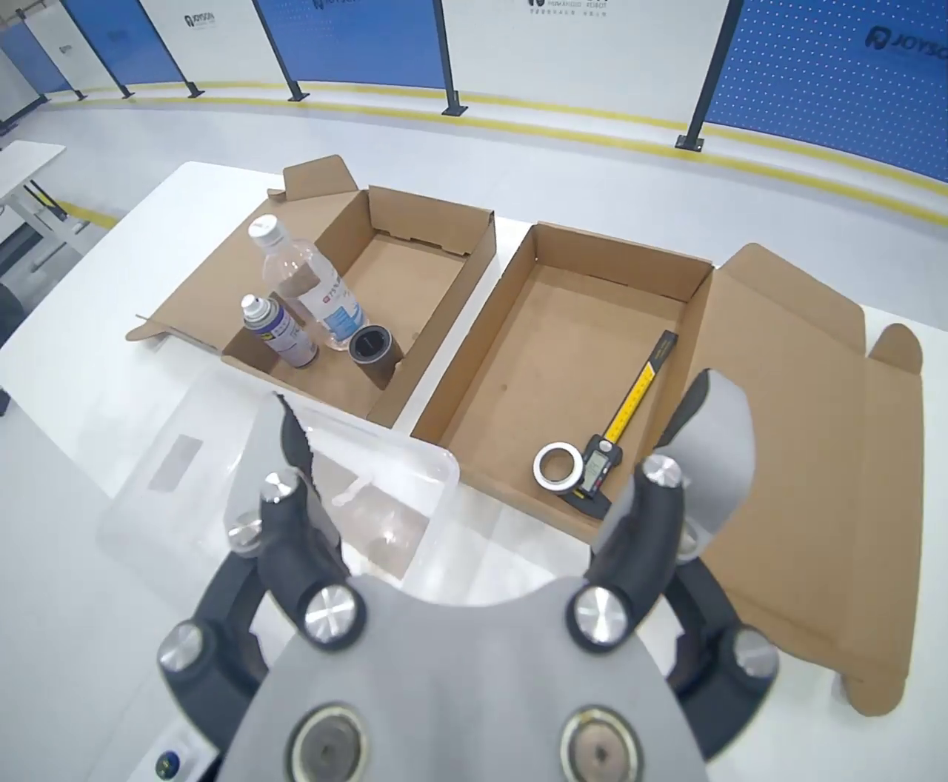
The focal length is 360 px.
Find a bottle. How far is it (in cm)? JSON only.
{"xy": [298, 269], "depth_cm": 35.0}
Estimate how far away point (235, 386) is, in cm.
37.3
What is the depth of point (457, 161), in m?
2.055
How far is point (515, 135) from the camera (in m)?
2.095
